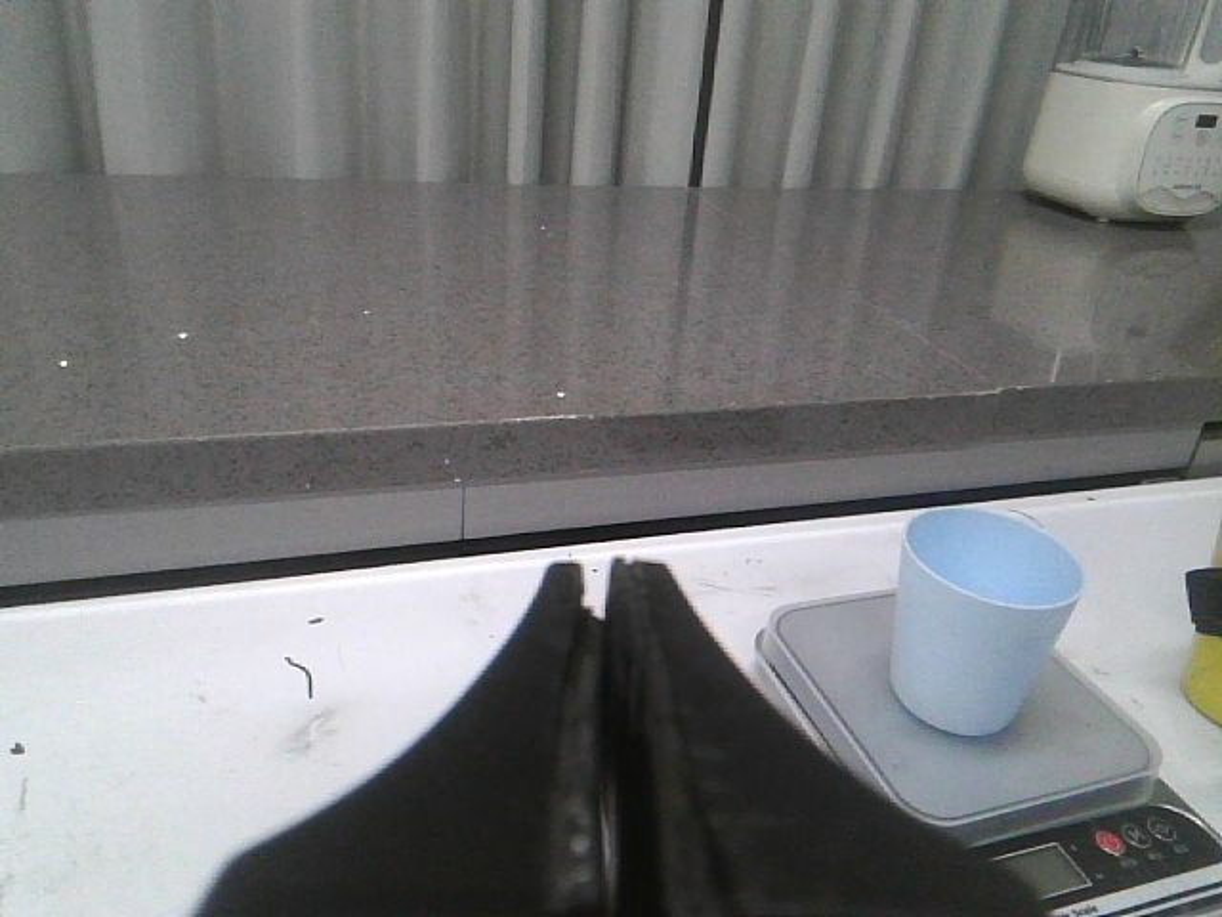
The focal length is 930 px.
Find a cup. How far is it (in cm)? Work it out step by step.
Pixel: (965, 648)
Edge pixels: (969, 733), (999, 512)
Apparent size = √((999 − 969)² + (733 − 512)²) = 223 px
True size ≈ 10.2 cm
Depth = focal length × true size / apparent size = 930 × 10.2 / 223 = 42.5 cm
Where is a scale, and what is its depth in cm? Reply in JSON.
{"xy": [1058, 797], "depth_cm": 40.2}
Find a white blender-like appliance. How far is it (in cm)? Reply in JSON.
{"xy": [1127, 138], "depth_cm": 112.8}
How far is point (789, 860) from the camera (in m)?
0.060
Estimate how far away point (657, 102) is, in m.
1.176
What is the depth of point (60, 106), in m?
1.031
